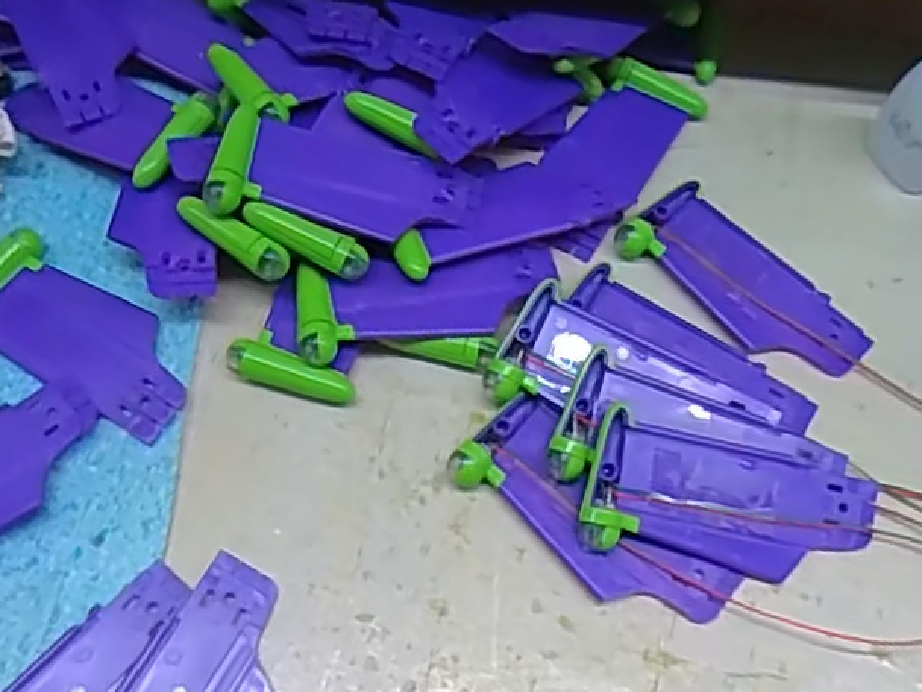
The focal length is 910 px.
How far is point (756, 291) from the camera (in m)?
0.33
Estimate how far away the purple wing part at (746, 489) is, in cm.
28.2
